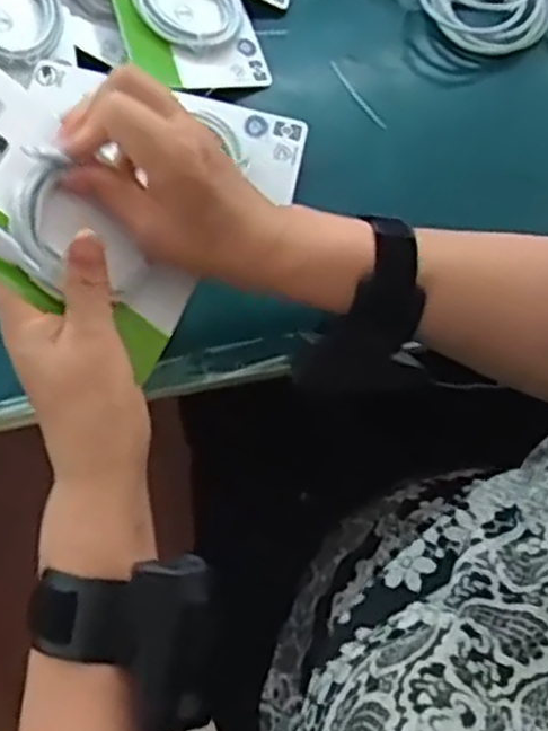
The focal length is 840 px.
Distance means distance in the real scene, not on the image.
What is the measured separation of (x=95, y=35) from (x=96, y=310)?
0.267 metres

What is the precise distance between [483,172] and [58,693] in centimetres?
41.5

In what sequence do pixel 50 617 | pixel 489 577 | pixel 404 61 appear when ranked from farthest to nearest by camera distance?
pixel 404 61 → pixel 50 617 → pixel 489 577

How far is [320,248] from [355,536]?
206 millimetres

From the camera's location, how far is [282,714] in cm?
52.7

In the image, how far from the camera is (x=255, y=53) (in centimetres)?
57.8

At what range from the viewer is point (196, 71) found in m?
0.558

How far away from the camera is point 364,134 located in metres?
0.581

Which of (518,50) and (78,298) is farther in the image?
(518,50)

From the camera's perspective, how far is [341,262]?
1.409 ft

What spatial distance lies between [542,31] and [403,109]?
0.347 feet

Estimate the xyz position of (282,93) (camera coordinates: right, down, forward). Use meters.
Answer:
(0.006, -0.189, 0.569)

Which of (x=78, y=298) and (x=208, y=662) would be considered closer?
(x=78, y=298)

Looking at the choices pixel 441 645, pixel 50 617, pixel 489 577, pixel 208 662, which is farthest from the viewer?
pixel 208 662

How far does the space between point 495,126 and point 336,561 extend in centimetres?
30.5

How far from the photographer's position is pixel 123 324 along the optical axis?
49.9cm

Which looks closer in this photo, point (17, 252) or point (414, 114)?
point (17, 252)

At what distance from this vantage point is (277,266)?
427 millimetres

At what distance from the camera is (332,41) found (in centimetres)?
59.6

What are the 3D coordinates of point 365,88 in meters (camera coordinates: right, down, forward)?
(0.064, -0.195, 0.584)

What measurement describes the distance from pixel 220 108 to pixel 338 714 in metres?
0.364

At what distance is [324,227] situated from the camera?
17.13 inches

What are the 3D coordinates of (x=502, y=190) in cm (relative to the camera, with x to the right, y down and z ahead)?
(15.5, -12.1, 58.5)
